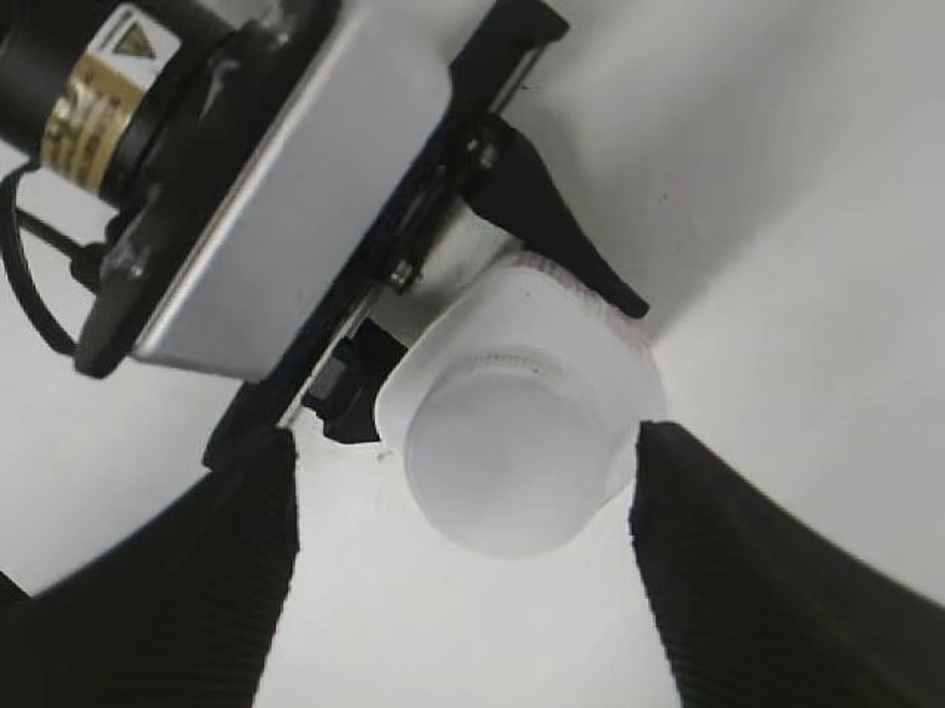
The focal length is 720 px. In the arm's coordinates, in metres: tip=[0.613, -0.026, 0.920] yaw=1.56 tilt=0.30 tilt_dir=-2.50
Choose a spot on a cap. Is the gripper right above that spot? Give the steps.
Cap: at (510, 465)
Spot straight below the gripper: (481, 450)
Gap right in the picture ~ 0.006 m
Gap up in the picture ~ -0.003 m
Picture right, in the arm's axes = (cos(yaw), sin(yaw)) = (cos(1.56), sin(1.56)) = (0.011, 1.000)
Picture up, in the arm's axes = (-sin(yaw), cos(yaw)) = (-1.000, 0.011)
Move = gap right * picture right + gap up * picture up = 0.006 * (0.011, 1.000) + (-0.003) * (-1.000, 0.011) = (0.003, 0.006) m
Target = tip + move = (0.613, -0.026) + (0.003, 0.006) = (0.616, -0.020) m
Length of the move = sqrt(0.003**2 + 0.006**2) = 0.007 m
Lined up (within 0.02 m)? 0.007 < 0.02, so yes
